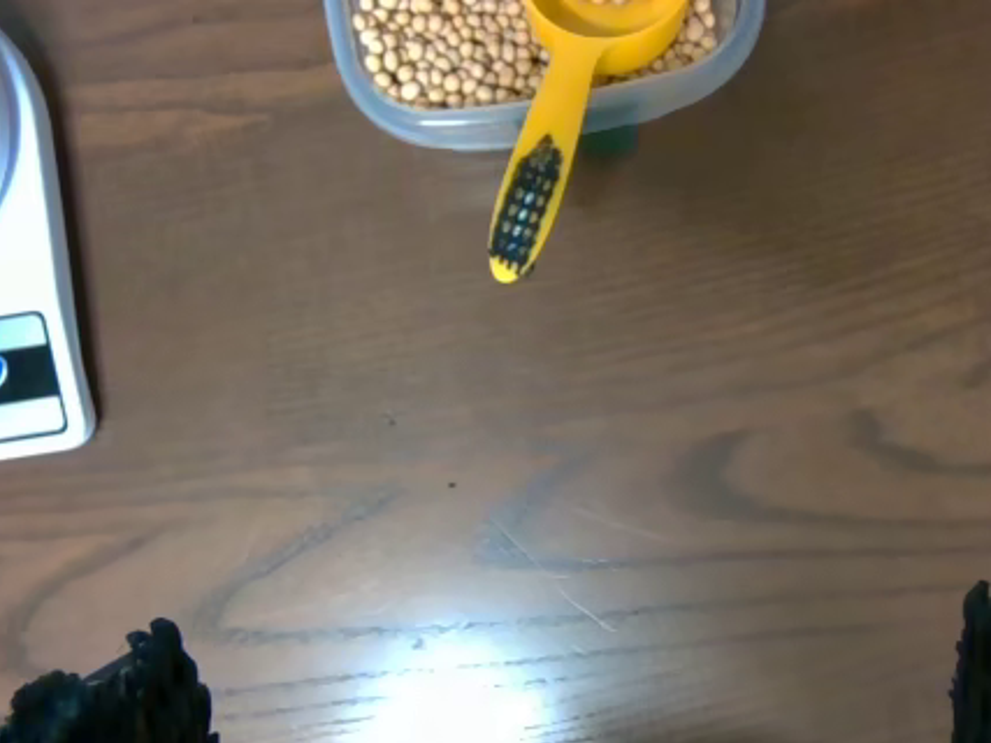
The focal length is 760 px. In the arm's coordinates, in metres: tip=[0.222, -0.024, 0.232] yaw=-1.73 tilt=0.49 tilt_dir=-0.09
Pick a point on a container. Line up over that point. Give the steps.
Container: pixel (474, 128)
Going straight down, the gripper lands at: (580, 527)
Gap right in the image ≈ -0.038 m
Gap up in the image ≈ 0.149 m
Image right, in the arm's axes = (cos(yaw), sin(yaw)) = (cos(-1.73), sin(-1.73)) = (-0.159, -0.987)
Image up, in the arm's axes = (-sin(yaw), cos(yaw)) = (0.987, -0.159)
Move = gap right · image right + gap up · image up = -0.038 · (-0.159, -0.987) + 0.149 · (0.987, -0.159) = (0.153, 0.014) m
Goal = tip + move = (0.222, -0.024) + (0.153, 0.014) = (0.375, -0.010) m
Length of the move = √(0.153² + 0.014²) = 0.154 m
Lined up to begin with (within 0.02 m)? 0.154 ≥ 0.02, so no
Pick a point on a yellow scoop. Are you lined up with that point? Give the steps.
Yellow scoop: pixel (602, 38)
Going straight down, the gripper lands at: (580, 527)
Gap right in the image ≈ 0.009 m
Gap up in the image ≈ 0.179 m
Image right, in the arm's axes = (cos(yaw), sin(yaw)) = (cos(-1.73), sin(-1.73)) = (-0.159, -0.987)
Image up, in the arm's axes = (-sin(yaw), cos(yaw)) = (0.987, -0.159)
Move = gap right · image right + gap up · image up = 0.009 · (-0.159, -0.987) + 0.179 · (0.987, -0.159) = (0.175, -0.037) m
Goal = tip + move = (0.222, -0.024) + (0.175, -0.037) = (0.397, -0.061) m
Length of the move = √(0.175² + (-0.037)²) = 0.179 m
Lined up (within 0.02 m)? 0.179 ≥ 0.02, so no
